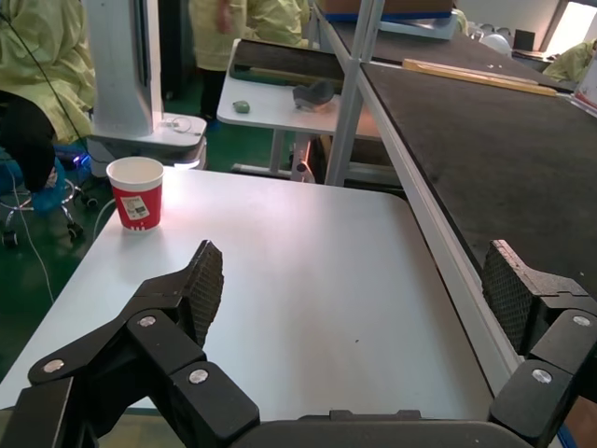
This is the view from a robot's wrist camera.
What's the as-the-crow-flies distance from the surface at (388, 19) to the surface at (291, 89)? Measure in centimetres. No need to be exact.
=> 44 centimetres
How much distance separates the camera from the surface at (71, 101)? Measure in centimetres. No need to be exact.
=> 159 centimetres
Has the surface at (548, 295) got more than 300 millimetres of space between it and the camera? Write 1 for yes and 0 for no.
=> 0
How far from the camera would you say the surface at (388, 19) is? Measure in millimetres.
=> 1480 millimetres
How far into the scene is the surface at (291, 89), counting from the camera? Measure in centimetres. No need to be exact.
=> 159 centimetres
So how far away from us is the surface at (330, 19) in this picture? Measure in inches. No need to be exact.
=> 59 inches
